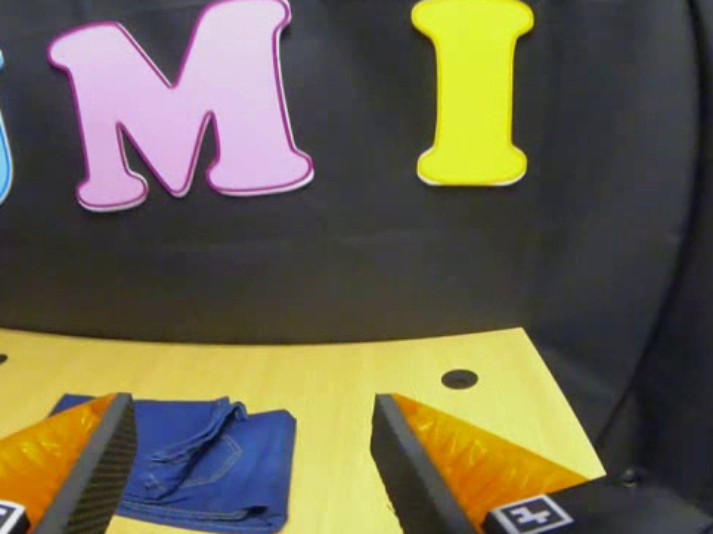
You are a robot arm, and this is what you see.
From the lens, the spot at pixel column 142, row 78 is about 21.9 inches away.
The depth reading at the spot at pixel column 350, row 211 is 26.6 inches.
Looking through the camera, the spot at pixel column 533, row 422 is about 22.1 inches away.
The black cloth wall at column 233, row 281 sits 28.9 inches from the camera.
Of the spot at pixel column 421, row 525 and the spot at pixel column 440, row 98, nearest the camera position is the spot at pixel column 421, row 525.
